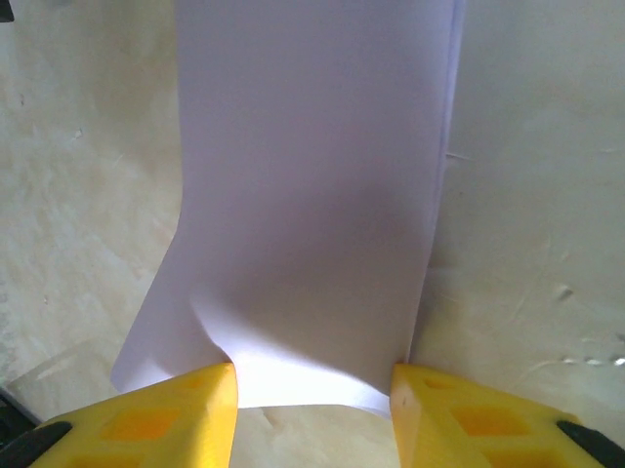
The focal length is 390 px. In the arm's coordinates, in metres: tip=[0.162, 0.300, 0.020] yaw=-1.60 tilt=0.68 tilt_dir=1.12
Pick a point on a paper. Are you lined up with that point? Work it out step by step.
Paper: at (315, 101)
Spot straight below the gripper: (338, 365)
Offset right in the picture ~ -0.008 m
Offset up in the picture ~ 0.067 m
Picture right, in the arm's axes = (cos(yaw), sin(yaw)) = (cos(-1.60), sin(-1.60)) = (-0.029, -1.000)
Picture up, in the arm's axes = (-sin(yaw), cos(yaw)) = (1.000, -0.029)
Move = offset right * picture right + offset up * picture up = -0.008 * (-0.029, -1.000) + 0.067 * (1.000, -0.029) = (0.067, 0.006) m
Target = tip + move = (0.162, 0.300) + (0.067, 0.006) = (0.229, 0.306) m
Distance to move = sqrt(0.067**2 + 0.006**2) = 0.067 m
Lined up (within 0.02 m)? 0.067 >= 0.02, so no
